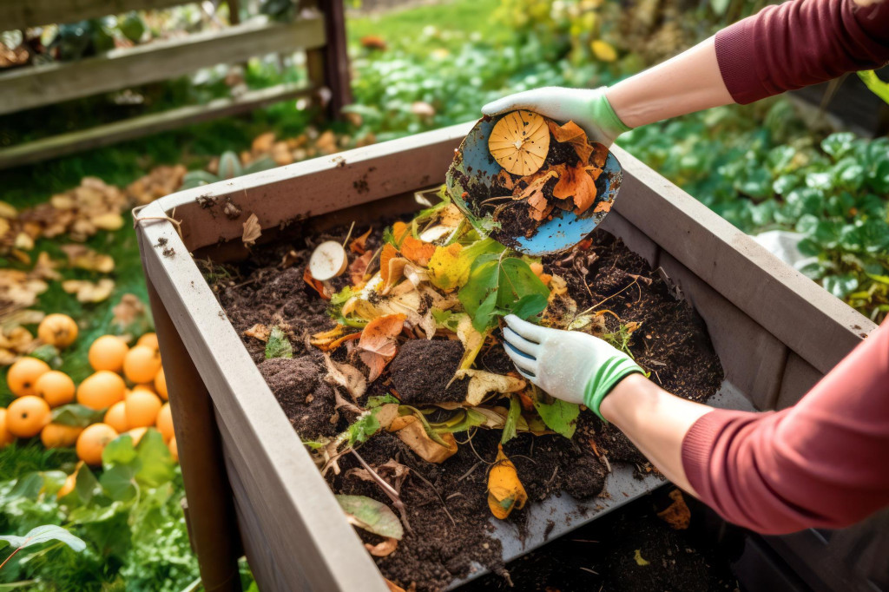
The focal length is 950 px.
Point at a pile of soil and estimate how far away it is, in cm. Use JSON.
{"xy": [464, 476], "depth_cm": 106.9}
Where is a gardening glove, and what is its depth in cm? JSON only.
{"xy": [567, 109], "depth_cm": 119.8}
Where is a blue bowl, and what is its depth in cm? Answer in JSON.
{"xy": [550, 231], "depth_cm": 118.2}
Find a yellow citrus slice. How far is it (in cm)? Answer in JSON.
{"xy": [520, 142], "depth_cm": 117.5}
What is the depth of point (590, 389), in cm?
99.9
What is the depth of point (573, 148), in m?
1.189
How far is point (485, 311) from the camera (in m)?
1.111
